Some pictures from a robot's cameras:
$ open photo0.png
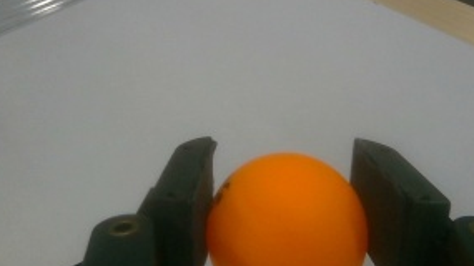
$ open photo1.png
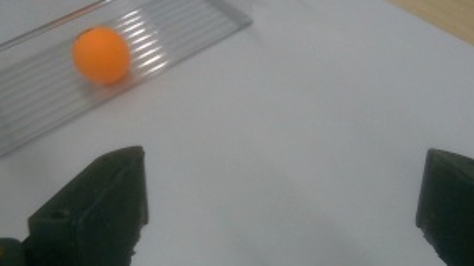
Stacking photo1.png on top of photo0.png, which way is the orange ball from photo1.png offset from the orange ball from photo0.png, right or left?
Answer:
Left.
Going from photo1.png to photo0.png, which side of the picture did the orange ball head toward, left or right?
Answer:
Right.
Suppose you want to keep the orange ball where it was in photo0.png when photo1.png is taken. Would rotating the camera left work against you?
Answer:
No.
